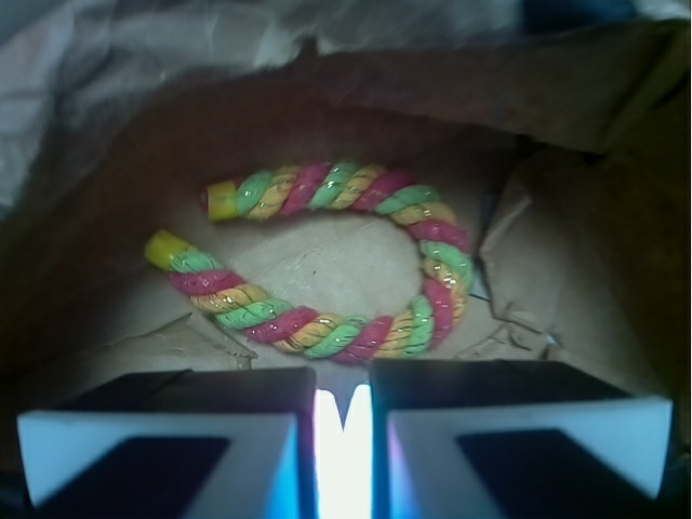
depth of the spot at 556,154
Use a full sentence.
From the lens, the spot at 556,154 is about 15.6 centimeters away.
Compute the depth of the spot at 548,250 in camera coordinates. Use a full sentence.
The distance between the lens and the spot at 548,250 is 15.4 centimeters.
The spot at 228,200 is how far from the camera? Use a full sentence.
The range from the camera to the spot at 228,200 is 12.6 centimeters.
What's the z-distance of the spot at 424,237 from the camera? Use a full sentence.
The spot at 424,237 lies at roughly 14.4 centimeters from the camera.
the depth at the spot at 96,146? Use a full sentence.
The distance between the lens and the spot at 96,146 is 7.3 centimeters.
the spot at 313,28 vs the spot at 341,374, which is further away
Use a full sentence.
In terms of distance to the camera, between the spot at 313,28 and the spot at 341,374 the larger belongs to the spot at 341,374.
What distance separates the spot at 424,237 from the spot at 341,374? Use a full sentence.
The distance from the spot at 424,237 to the spot at 341,374 is 6.4 centimeters.
